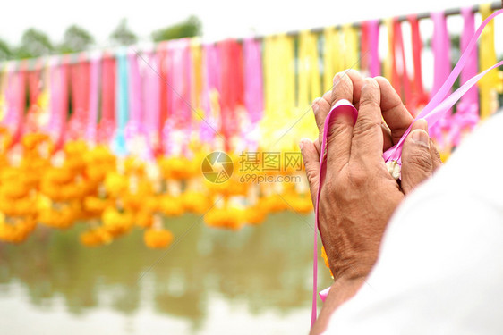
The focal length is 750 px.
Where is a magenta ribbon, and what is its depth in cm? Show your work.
Pixel: (323, 174)
Edge pixels: (311, 326), (337, 101)
Apparent size = √((337 − 311)² + (326 − 101)²) = 226 px
Actual size ≈ 19.5 cm
Depth = focal length × actual size ÷ apparent size = 750 × 19.5 ÷ 226 = 64.7 cm
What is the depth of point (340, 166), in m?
0.613
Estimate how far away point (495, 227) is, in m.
0.428
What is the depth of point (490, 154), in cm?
44.3
